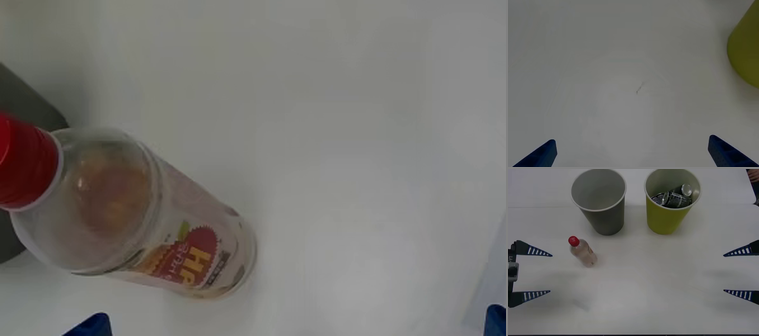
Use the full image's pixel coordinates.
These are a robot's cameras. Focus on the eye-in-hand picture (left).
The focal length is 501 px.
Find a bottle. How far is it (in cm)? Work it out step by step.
Pixel: (127, 219)
Edge pixels: (110, 274), (136, 140)
Span in the image = √((136 - 110)² + (274 - 140)²) = 136 px
Actual span ≈ 6.0 cm
Depth = focal length · actual span / span in the image = 501 · 6.0 / 136 = 22.1 cm
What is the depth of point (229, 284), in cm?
33.0
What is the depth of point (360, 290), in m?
0.330
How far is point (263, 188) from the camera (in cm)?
36.5
